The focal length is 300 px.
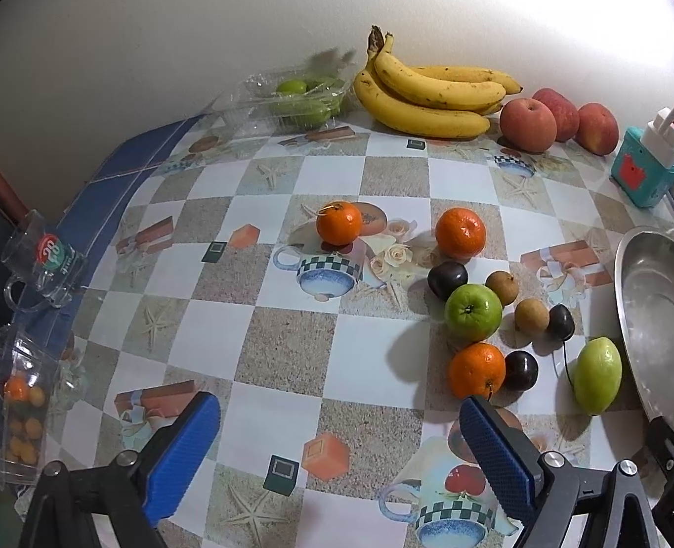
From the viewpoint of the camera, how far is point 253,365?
0.21 meters

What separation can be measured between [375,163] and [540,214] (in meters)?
0.18

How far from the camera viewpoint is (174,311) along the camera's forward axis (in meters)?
0.24

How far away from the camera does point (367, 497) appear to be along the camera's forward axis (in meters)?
0.15

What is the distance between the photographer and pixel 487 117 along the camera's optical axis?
35.3cm

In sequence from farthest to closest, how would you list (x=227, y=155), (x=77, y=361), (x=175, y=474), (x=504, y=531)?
1. (x=227, y=155)
2. (x=77, y=361)
3. (x=504, y=531)
4. (x=175, y=474)

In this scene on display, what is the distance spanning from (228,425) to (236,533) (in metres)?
0.08

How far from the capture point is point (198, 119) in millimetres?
475

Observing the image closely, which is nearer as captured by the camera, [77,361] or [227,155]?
[77,361]

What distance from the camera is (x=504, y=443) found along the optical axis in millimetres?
69

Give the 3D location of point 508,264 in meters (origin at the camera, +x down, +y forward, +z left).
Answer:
(-0.011, 0.223, -0.141)

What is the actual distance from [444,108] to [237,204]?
0.26 meters

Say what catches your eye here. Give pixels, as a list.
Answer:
- glass mug [43,260]
- large empty steel basin [668,324]

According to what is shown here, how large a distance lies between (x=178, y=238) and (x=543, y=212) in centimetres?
37.6

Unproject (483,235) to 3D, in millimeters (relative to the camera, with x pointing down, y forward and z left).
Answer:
(-32, 212, -111)

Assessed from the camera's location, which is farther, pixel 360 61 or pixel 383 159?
pixel 360 61

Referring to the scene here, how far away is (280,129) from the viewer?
38.3 cm

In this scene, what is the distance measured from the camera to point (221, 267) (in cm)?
26.2
